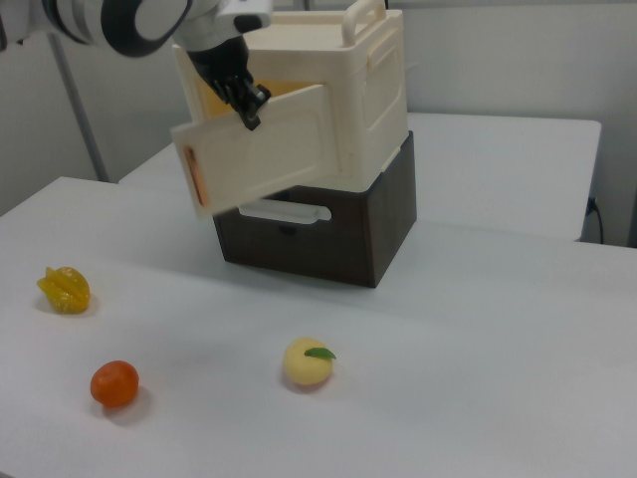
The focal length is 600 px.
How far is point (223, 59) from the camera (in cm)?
75.4
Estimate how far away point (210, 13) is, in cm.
69.3
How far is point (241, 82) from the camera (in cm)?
79.0
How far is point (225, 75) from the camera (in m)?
0.77
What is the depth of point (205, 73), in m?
0.77
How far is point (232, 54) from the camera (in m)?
0.76
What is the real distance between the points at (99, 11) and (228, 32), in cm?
16.5
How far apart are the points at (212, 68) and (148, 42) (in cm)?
14.0
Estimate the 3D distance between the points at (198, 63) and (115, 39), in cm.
16.1
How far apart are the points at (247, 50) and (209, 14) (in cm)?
9.5
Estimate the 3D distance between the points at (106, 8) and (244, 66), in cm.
22.0
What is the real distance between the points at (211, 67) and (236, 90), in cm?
6.2
